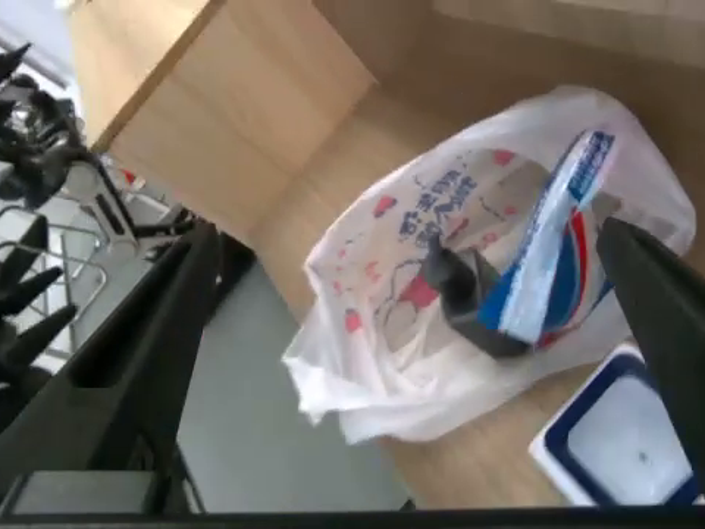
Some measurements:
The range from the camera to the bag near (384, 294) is 0.493 m.
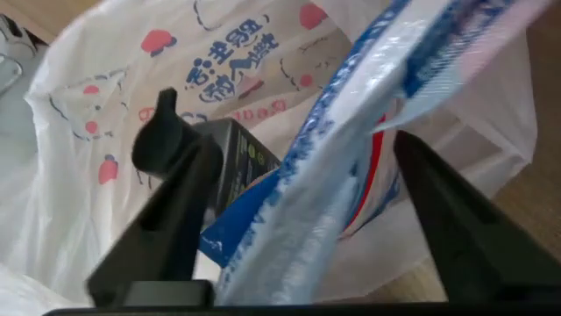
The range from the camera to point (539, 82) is 0.184 m.
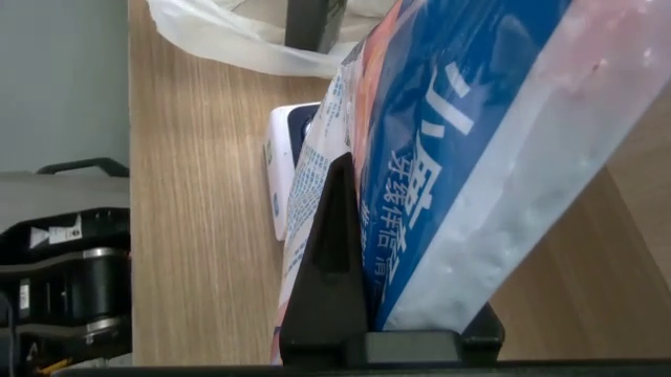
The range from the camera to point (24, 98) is 0.982 m.
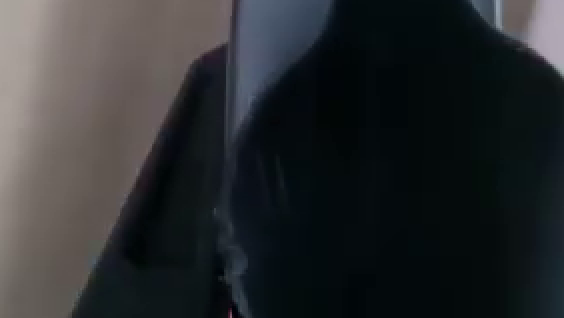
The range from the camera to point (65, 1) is 0.327 m.
